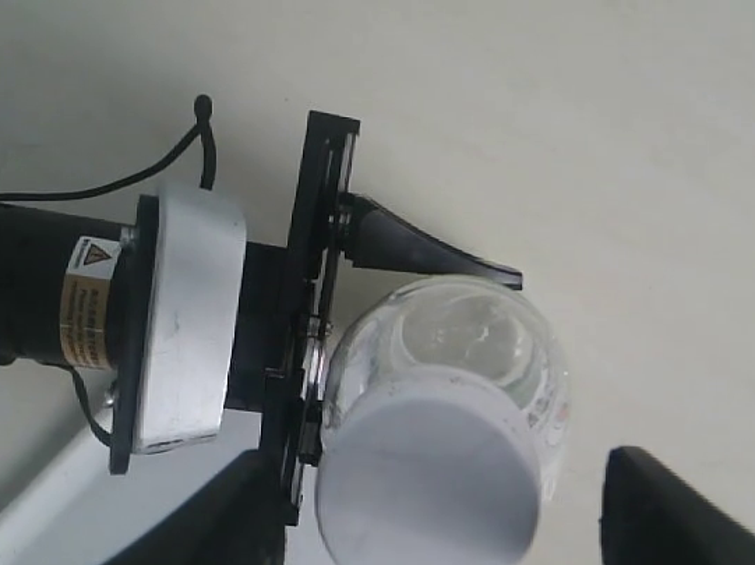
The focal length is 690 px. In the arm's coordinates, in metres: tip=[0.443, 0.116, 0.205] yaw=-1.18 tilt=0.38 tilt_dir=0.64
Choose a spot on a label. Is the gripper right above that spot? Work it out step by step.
Label: at (84, 289)
Spot straight below the gripper: (447, 500)
Error right in the picture ≈ -0.131 m
Error up in the picture ≈ 0.039 m
Picture right, in the arm's axes = (cos(yaw), sin(yaw)) = (cos(-1.18), sin(-1.18)) = (0.381, -0.925)
Picture up, in the arm's axes = (-sin(yaw), cos(yaw)) = (0.925, 0.381)
Move = error right · picture right + error up · picture up = -0.131 · (0.381, -0.925) + 0.039 · (0.925, 0.381) = (-0.014, 0.136) m
Target = tip + move = (0.443, 0.116) + (-0.014, 0.136) = (0.429, 0.252) m
Distance to move = √((-0.014)² + 0.136²) = 0.137 m
Lined up (within 0.02 m)? 0.137 ≥ 0.02, so no
